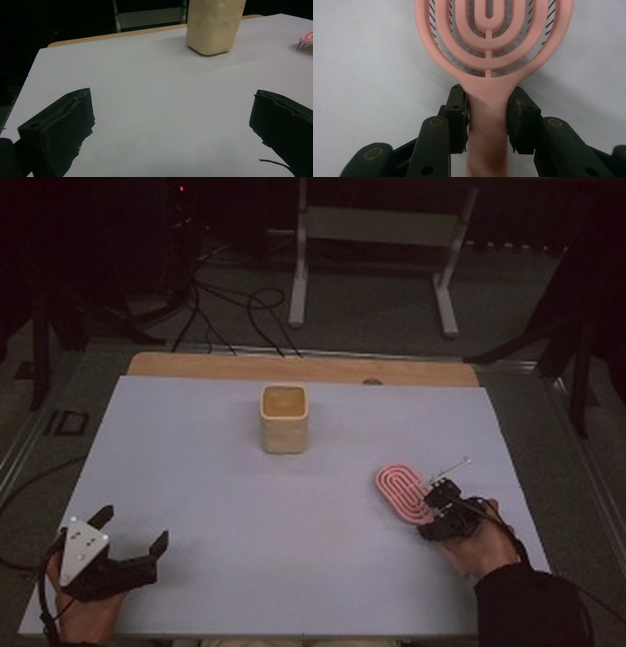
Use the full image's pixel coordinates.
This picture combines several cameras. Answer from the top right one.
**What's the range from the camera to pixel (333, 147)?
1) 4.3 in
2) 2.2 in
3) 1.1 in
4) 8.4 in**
1

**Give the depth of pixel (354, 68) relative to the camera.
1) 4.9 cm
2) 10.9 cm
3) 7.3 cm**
2

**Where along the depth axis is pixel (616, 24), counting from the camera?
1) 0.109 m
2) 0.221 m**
1

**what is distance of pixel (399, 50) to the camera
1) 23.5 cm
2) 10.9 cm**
2

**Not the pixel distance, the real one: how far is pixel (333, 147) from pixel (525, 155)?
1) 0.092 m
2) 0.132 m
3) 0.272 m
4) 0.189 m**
2

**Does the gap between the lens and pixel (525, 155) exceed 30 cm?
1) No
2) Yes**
1

